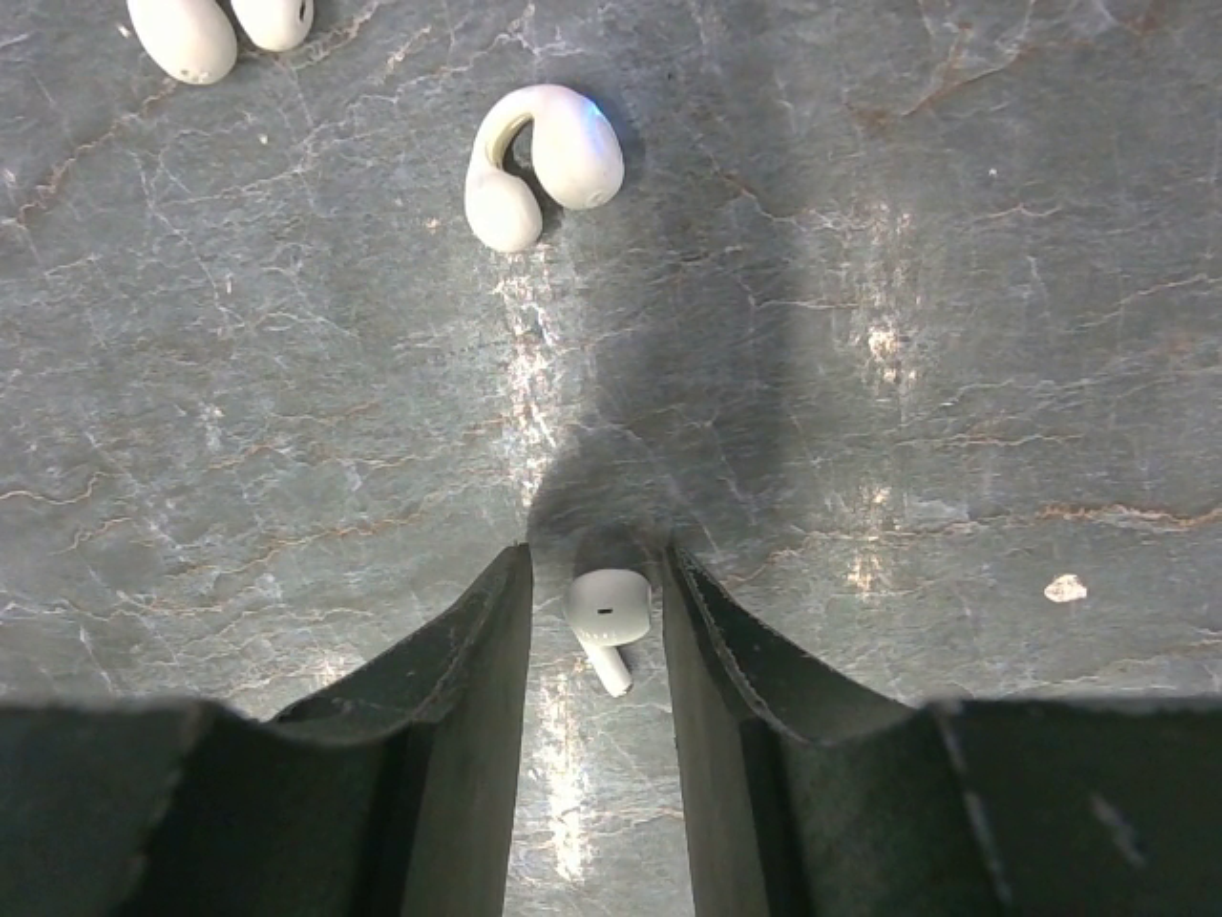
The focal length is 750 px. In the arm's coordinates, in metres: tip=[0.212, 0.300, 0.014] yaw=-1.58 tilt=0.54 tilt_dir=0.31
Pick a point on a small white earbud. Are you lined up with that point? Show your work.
Small white earbud: at (608, 600)
Going straight down, the gripper lands at: (602, 552)
Gap right in the picture: about 0.002 m
Gap up in the picture: about -0.009 m
Picture right, in the arm's axes = (cos(yaw), sin(yaw)) = (cos(-1.58), sin(-1.58)) = (-0.009, -1.000)
Picture up, in the arm's axes = (-sin(yaw), cos(yaw)) = (1.000, -0.009)
Move = gap right * picture right + gap up * picture up = 0.002 * (-0.009, -1.000) + (-0.009) * (1.000, -0.009) = (-0.009, -0.002) m
Target = tip + move = (0.212, 0.300) + (-0.009, -0.002) = (0.203, 0.298) m
Length of the move = sqrt((-0.009)^2 + (-0.002)^2) = 0.009 m
Lined up (within 0.02 m)? 0.009 < 0.02, so yes
